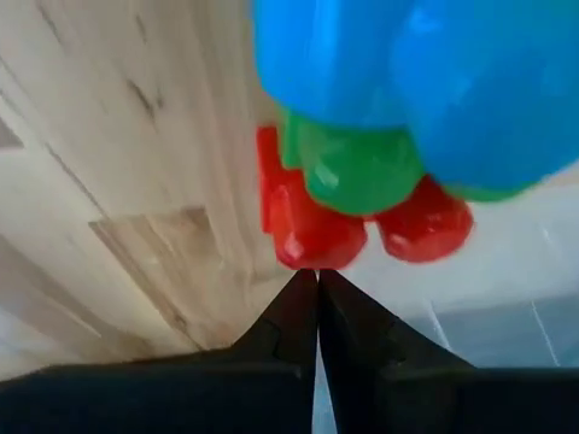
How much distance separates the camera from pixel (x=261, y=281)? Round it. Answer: Looks like 21 centimetres.
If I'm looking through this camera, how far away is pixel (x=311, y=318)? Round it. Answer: The camera is 7 centimetres from pixel (x=311, y=318).
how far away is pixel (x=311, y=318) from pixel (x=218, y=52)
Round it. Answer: It's about 7 centimetres.
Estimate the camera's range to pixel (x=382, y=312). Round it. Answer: Looks like 8 centimetres.
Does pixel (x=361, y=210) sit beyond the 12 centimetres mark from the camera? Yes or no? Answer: no
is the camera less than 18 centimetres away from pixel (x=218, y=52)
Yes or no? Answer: yes
